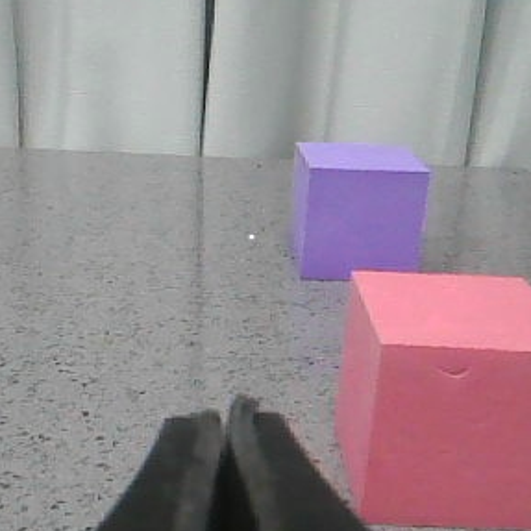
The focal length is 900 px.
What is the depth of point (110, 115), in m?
0.714
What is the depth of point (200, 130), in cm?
72.7
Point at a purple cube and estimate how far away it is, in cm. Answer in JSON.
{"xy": [358, 193], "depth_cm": 45.6}
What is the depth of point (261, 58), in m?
0.701
